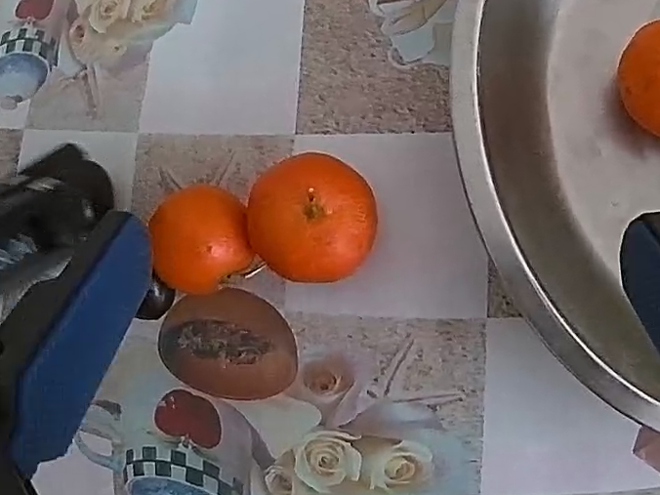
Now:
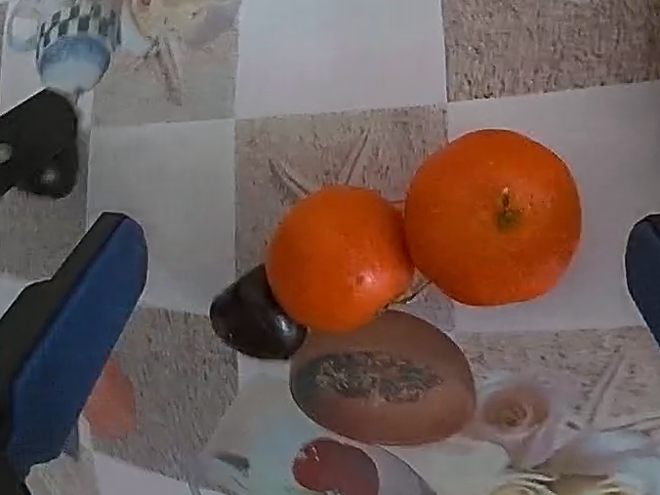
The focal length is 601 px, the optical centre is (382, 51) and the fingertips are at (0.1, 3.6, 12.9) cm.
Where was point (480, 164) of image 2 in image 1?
[300, 174]
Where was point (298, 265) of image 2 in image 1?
[167, 237]
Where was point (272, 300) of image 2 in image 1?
[149, 268]
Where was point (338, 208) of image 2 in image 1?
[200, 201]
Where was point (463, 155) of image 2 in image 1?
[292, 169]
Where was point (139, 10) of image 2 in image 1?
[74, 39]
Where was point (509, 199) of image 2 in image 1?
[313, 198]
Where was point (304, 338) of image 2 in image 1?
[171, 304]
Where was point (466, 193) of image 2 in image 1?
[287, 193]
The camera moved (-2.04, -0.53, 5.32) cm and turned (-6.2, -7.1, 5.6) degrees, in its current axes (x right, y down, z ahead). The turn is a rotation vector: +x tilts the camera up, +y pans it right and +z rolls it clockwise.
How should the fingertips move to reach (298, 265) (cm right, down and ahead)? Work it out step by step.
Match in image 1: (167, 237)
Lens distortion: too large to triangulate
Depth by eye: about 12.9 cm
Right of the camera: about -1.9 cm
Down from the camera: about 4.8 cm
From the fingertips = (right, down, depth) - fingertips = (-1.9, 4.8, 12.9) - (0.1, 3.6, 12.9) = (-2.0, 1.2, 0.0) cm
Between the fingers? maybe
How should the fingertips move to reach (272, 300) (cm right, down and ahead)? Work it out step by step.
Match in image 1: (149, 268)
Lens distortion: too large to triangulate
Depth by eye: about 14.1 cm
Right of the camera: about -2.8 cm
Down from the camera: about 6.3 cm
From the fingertips = (right, down, depth) - fingertips = (-2.8, 6.3, 14.1) - (0.1, 3.6, 12.9) = (-2.9, 2.7, 1.2) cm
Between the fingers? no
